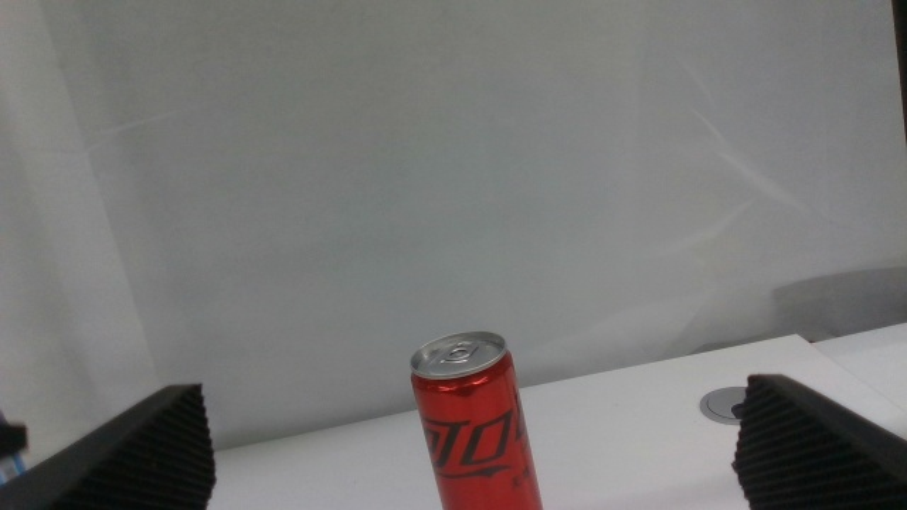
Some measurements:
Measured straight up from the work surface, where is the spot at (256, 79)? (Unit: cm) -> 32.5 cm
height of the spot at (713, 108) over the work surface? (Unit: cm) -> 22.2 cm
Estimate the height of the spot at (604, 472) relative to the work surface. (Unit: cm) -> 0.0 cm
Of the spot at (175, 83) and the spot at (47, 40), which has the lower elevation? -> The spot at (175, 83)
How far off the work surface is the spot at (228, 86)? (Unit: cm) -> 32.4 cm
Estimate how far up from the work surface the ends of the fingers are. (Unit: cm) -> 20.0 cm
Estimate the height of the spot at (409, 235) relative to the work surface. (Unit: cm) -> 16.8 cm
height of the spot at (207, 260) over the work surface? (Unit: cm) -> 18.5 cm
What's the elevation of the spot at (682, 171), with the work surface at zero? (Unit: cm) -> 17.1 cm
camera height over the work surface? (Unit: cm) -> 25.6 cm
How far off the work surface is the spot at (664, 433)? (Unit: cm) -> 0.0 cm
